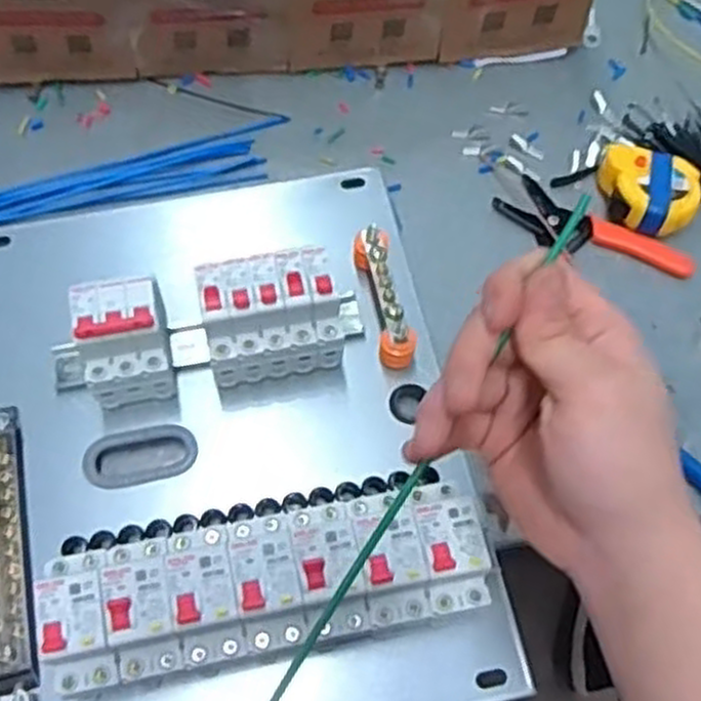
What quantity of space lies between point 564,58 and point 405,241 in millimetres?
255

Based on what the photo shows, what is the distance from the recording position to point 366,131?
70.9 centimetres

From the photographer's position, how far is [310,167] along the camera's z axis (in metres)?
0.69

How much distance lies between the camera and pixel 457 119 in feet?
2.34

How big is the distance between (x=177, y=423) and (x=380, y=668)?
0.703 ft

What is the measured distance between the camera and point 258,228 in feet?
2.12

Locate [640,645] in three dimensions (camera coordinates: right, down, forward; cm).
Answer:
(11.6, 12.0, 32.5)

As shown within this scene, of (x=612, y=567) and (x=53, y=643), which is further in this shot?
(x=53, y=643)

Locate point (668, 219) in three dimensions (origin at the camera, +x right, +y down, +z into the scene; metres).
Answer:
(0.245, -0.098, 0.646)

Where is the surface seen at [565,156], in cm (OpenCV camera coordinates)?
(17.8, -15.9, 70.0)

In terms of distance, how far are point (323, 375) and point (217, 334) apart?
0.09m

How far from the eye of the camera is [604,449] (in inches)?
12.11

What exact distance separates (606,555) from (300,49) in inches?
21.05

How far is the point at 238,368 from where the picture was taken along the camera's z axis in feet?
1.82

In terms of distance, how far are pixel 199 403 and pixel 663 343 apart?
35.0 cm

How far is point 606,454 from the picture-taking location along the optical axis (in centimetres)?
30.8

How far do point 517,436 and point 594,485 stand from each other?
58 mm

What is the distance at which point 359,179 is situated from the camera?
0.67 metres

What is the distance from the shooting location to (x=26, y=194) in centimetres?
66.2
